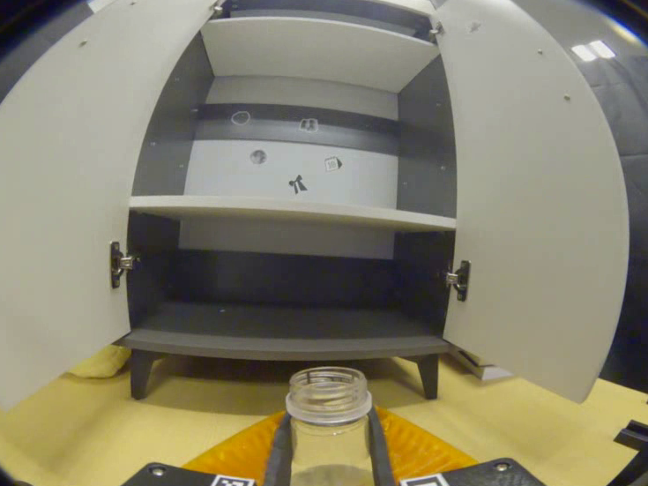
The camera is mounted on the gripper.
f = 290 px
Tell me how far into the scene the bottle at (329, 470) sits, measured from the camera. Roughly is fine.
0.08 metres
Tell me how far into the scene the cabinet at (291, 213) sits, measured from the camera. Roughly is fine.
0.38 metres
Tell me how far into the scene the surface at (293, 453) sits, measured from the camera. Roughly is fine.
0.09 metres
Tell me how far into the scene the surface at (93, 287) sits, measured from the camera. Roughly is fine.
0.22 metres
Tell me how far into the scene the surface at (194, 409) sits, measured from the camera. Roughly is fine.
0.32 metres
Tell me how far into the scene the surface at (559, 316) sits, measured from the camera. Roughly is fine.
0.20 metres
